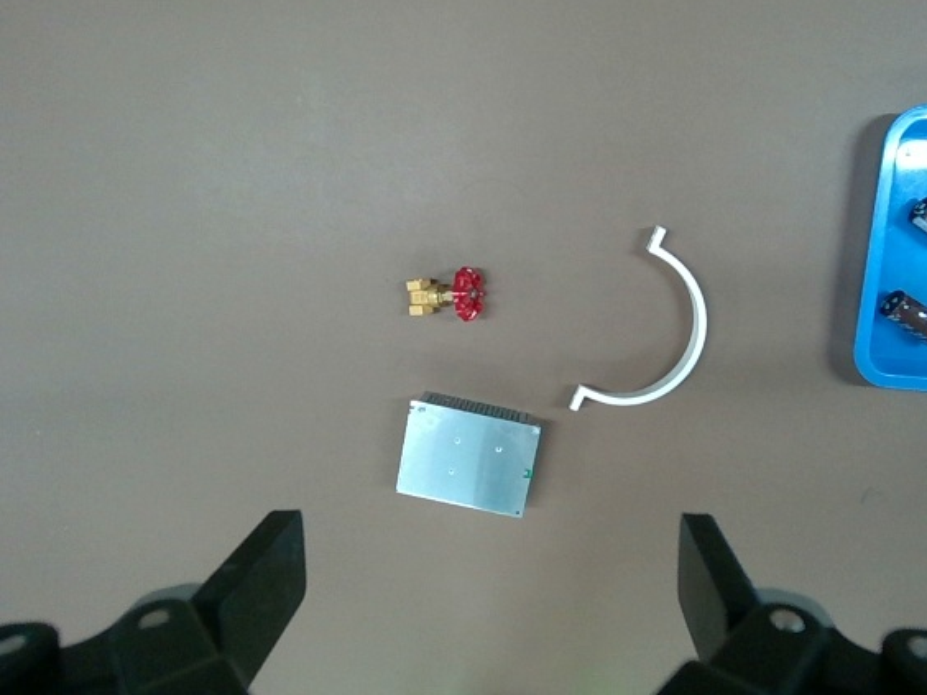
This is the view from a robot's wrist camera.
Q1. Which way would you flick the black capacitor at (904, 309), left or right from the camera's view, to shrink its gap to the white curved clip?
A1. left

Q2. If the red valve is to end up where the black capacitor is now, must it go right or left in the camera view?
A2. right

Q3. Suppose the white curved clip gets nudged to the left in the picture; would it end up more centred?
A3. yes

